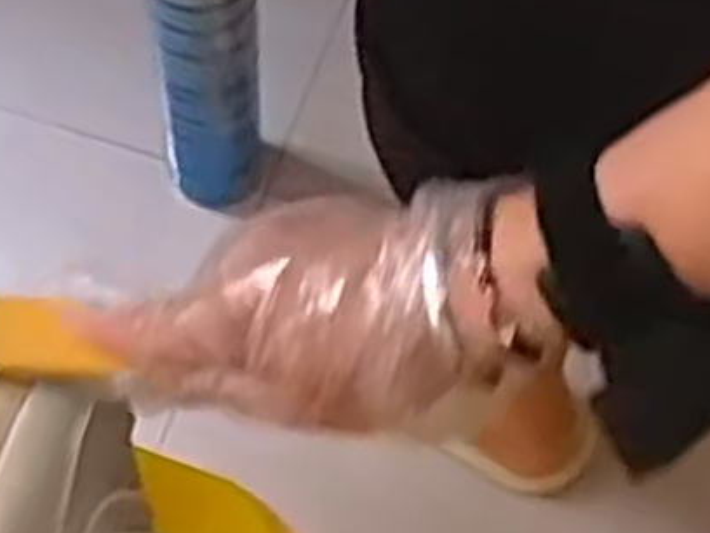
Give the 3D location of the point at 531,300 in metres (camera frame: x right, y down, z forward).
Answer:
(0.052, 0.010, 0.413)

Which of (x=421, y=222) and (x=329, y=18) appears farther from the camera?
(x=329, y=18)

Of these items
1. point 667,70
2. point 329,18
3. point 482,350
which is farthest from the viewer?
point 329,18

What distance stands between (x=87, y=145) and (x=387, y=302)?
1.878ft

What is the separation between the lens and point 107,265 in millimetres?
937

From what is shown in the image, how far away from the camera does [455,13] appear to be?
0.560 meters

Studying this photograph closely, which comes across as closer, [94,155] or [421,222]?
[421,222]

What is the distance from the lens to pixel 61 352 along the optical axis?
1.542 feet

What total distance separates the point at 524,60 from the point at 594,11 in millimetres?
33

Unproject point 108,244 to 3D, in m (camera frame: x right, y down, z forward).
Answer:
(-0.169, -0.015, 0.942)

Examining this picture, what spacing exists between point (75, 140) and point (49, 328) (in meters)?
0.498

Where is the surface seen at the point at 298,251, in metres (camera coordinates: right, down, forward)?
(-0.018, -0.005, 0.437)

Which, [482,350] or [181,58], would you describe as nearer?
[482,350]

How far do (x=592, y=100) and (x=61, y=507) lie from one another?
0.848ft

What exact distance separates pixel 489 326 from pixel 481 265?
0.060 ft

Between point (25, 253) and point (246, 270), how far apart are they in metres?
0.547

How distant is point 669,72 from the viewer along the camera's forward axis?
0.541m

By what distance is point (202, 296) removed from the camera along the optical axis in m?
0.430

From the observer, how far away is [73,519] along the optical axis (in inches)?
18.23

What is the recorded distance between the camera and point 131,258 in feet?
3.072

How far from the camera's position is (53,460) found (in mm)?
461

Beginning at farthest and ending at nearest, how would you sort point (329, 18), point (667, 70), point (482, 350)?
point (329, 18) → point (667, 70) → point (482, 350)

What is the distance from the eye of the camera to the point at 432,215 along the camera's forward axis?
440 mm
